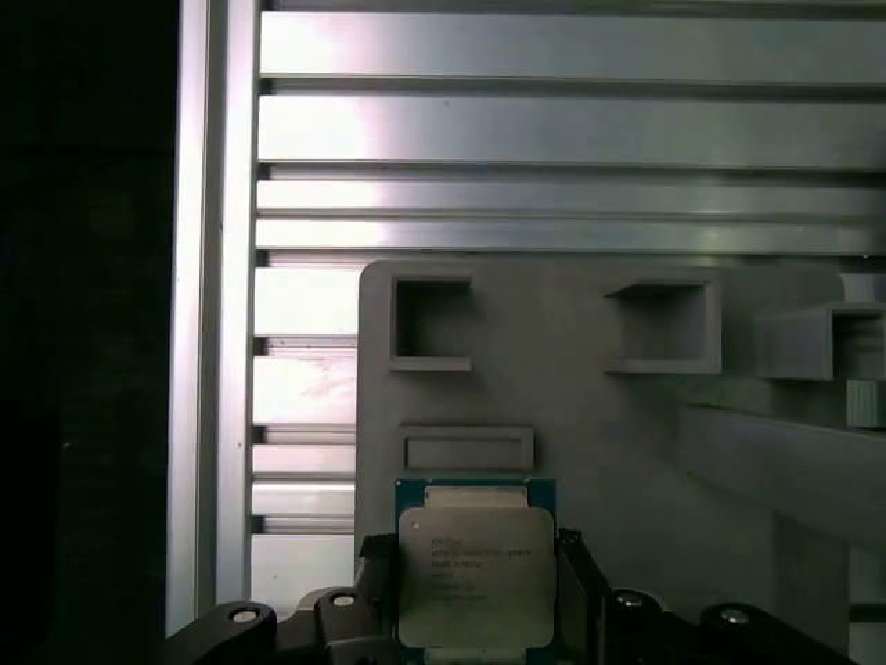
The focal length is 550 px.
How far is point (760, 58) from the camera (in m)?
0.254
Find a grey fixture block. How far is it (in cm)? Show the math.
Position in the image: (820, 333)
Opposite edges: (820, 306), (820, 380)
Apparent span = 380 - 306 = 74 px
Real span ~ 2.8 cm
Distance = focal length * real span / apparent span = 550 * 2.8 / 74 = 20.8 cm
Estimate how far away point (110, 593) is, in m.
1.066
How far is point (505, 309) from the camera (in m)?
0.243
